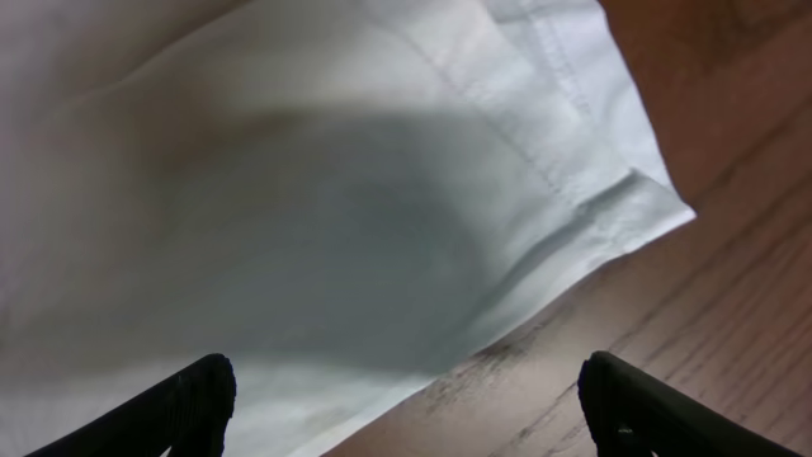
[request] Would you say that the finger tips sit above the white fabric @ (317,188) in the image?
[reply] no
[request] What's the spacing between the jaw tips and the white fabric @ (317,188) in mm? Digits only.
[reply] 62
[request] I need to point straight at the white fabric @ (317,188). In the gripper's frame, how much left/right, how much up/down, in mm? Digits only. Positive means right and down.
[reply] [-27, -28]
